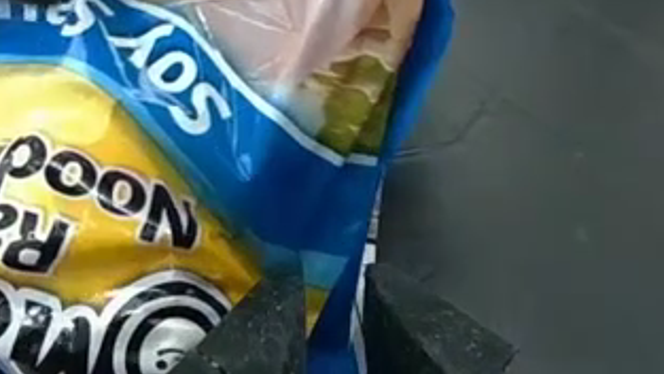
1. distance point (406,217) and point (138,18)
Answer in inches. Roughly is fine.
About 2in
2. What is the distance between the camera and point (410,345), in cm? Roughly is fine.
About 8cm
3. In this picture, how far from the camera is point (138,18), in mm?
About 97mm
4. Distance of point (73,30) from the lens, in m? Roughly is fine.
About 0.10m
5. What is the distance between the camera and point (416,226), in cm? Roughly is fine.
About 12cm
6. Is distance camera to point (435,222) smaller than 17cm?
Yep
